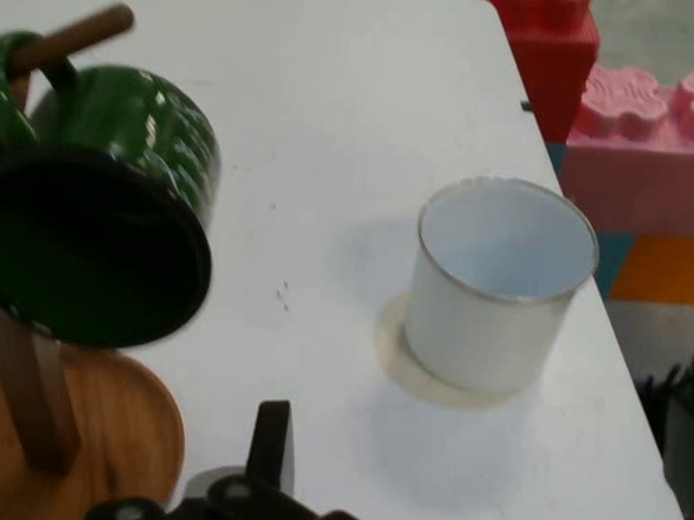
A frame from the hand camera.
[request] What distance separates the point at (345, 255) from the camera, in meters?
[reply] roughly 0.628 meters
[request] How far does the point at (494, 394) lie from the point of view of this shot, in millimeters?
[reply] roughly 549 millimeters
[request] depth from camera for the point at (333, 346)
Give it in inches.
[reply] roughly 22.3 inches
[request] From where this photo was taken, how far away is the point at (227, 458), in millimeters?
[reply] roughly 500 millimeters
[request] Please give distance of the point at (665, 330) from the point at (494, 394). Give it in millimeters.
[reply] roughly 970 millimeters
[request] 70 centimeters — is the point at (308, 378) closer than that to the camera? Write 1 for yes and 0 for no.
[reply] 1
